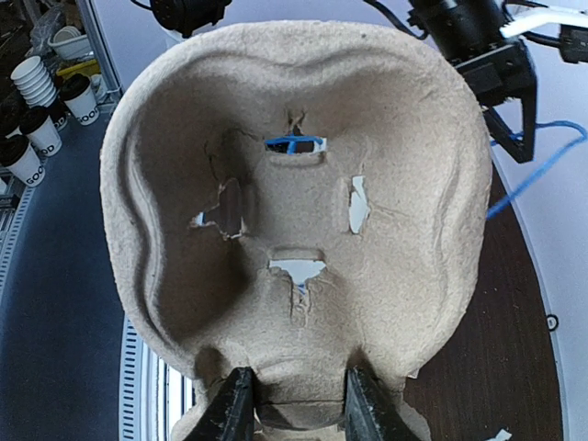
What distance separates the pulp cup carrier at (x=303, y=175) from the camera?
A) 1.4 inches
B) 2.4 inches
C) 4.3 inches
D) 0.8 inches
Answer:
C
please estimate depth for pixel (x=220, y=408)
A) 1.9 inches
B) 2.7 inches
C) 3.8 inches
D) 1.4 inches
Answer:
B
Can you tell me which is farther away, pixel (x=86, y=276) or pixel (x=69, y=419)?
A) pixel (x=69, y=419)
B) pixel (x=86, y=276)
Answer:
B
